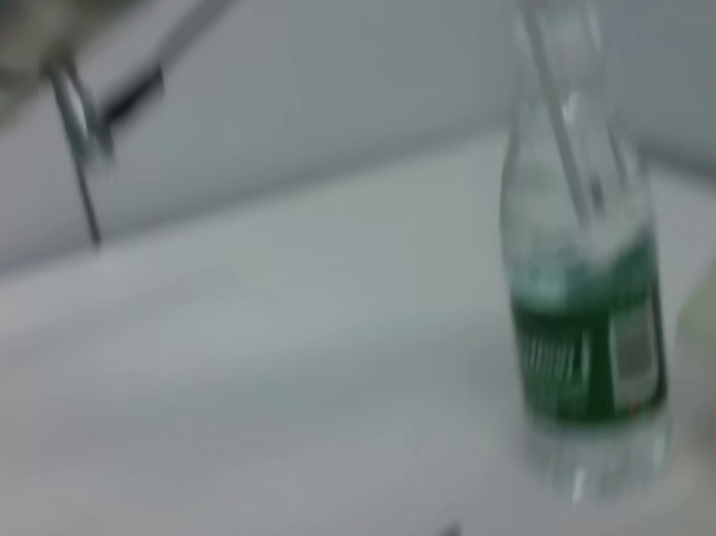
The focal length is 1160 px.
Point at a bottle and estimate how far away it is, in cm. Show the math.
Pixel: (582, 280)
Opposite edges: (553, 16), (608, 497)
Span in the image = sqrt((608 - 553)^2 + (497 - 16)^2) = 484 px
Physical span: about 19.0 cm
Distance from the camera = focal length * physical span / span in the image = 1160 * 19.0 / 484 = 45.5 cm
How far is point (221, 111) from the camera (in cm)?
86.7
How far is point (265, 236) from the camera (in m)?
0.803
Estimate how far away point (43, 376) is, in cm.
64.7
